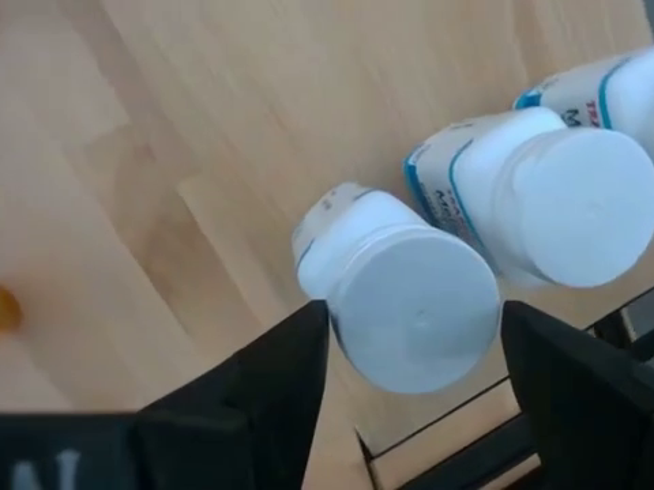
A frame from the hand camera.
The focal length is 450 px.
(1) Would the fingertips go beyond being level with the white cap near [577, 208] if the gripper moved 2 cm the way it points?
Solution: yes
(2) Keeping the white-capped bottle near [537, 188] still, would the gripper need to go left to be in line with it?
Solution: no
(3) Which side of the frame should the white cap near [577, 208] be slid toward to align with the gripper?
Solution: left
